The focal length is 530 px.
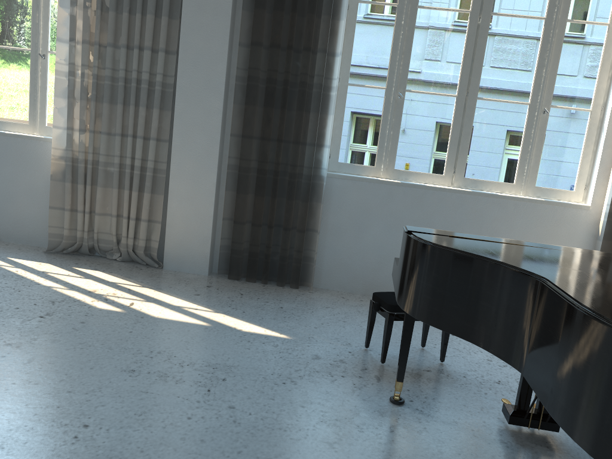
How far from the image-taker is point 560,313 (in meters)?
1.36

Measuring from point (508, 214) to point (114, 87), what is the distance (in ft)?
10.4

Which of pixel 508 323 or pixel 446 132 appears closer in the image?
pixel 508 323

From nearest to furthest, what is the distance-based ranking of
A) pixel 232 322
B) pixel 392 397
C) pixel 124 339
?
1. pixel 392 397
2. pixel 124 339
3. pixel 232 322

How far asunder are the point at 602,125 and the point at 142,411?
3.67 m

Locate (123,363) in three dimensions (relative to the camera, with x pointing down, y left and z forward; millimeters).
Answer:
(602, 866, 2513)

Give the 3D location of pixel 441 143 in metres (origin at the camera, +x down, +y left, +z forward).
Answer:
(-0.71, -1.04, 4.06)

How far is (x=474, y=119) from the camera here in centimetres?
400

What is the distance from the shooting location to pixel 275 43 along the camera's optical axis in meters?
3.86

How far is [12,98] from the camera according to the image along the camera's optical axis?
14.5ft

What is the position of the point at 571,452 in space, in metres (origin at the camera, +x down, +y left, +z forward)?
(0.89, -1.10, 2.19)

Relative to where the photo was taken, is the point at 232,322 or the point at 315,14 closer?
the point at 232,322

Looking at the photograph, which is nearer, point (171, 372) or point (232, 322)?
point (171, 372)

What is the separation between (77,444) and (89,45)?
10.6 feet

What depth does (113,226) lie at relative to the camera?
425 cm

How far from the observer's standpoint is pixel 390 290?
13.7 ft

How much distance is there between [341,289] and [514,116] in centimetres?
186

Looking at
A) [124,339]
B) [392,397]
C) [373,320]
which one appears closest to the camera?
[392,397]

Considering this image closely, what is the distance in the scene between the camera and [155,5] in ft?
13.0

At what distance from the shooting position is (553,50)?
3.86m

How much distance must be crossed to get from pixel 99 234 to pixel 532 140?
3.47m

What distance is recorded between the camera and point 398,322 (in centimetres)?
362

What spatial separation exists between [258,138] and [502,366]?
2.37m
